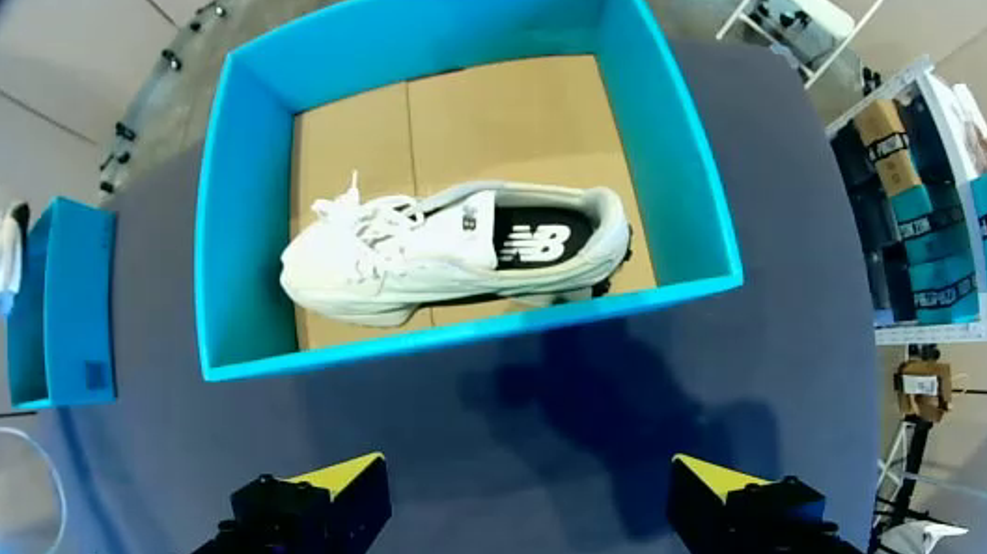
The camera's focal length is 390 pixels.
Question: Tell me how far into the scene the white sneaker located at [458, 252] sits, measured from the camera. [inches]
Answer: 9.6 inches

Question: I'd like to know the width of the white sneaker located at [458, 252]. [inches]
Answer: 3.2 inches

